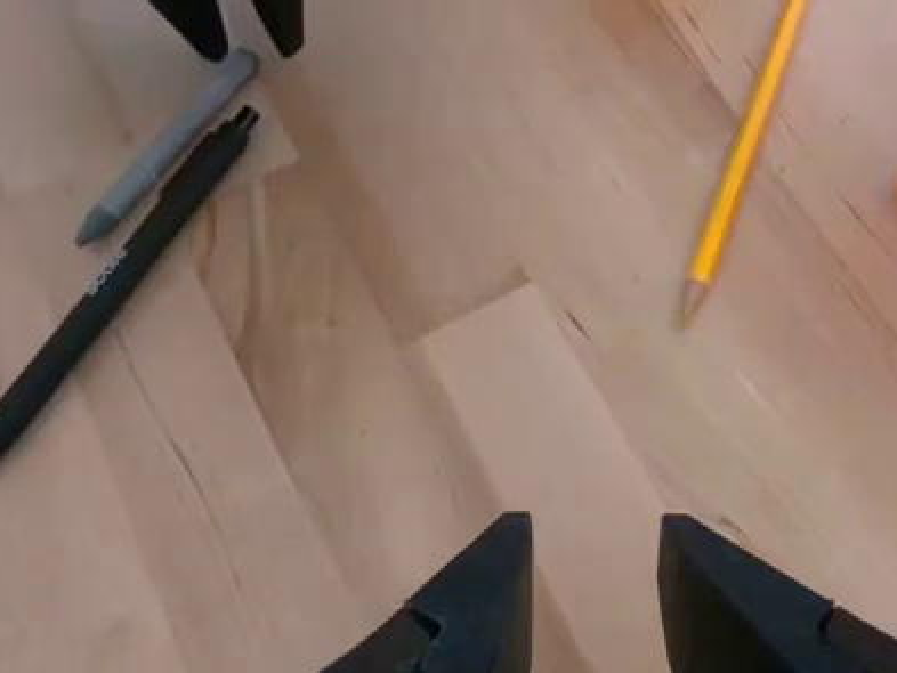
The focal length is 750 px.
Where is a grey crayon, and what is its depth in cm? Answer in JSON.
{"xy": [181, 133], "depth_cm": 25.2}
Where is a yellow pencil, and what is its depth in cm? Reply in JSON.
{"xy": [754, 126], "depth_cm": 24.9}
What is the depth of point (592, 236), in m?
0.241
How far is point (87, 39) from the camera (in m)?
0.266
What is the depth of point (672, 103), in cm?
25.7
